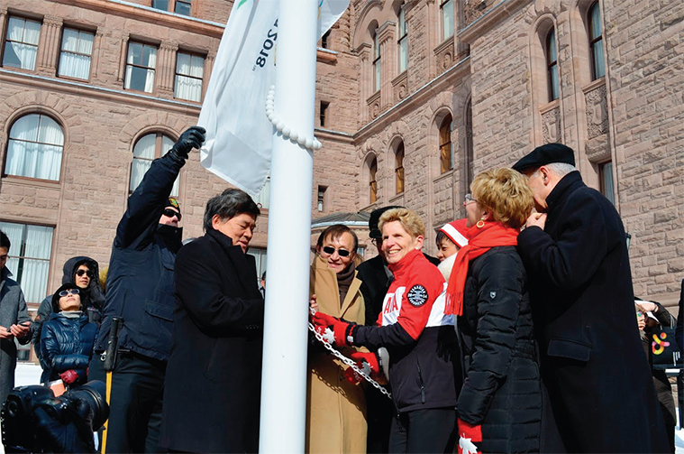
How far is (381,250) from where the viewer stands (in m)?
3.80

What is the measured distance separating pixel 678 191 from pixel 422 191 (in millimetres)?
8843

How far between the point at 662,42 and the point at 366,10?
1403 cm

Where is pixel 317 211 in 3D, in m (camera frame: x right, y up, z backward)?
(-0.95, 0.60, -22.14)

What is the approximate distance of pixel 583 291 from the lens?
97.7 inches

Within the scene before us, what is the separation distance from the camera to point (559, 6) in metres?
12.3

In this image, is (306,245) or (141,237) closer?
(306,245)

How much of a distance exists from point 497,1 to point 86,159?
44.2 ft

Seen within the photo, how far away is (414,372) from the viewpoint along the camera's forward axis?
3000mm

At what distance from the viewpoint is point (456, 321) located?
2961 millimetres

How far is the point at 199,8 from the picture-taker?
2116 centimetres

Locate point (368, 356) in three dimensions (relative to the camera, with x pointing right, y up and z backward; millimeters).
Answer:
(151, -743, -3271)

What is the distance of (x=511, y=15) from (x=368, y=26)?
9.34 m

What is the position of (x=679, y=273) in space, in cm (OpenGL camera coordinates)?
(558, -76, -938)

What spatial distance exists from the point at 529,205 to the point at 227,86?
63.1 inches

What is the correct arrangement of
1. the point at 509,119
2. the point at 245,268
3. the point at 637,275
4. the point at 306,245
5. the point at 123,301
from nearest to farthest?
the point at 306,245 < the point at 245,268 < the point at 123,301 < the point at 637,275 < the point at 509,119

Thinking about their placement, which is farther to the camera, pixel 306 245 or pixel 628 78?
pixel 628 78

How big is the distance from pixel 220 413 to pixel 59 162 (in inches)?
726

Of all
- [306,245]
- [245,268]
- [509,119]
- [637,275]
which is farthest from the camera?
[509,119]

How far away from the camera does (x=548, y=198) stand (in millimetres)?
2736

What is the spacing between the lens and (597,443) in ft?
7.64

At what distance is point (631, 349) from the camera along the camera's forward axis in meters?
2.41

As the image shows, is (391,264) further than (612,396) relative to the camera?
Yes
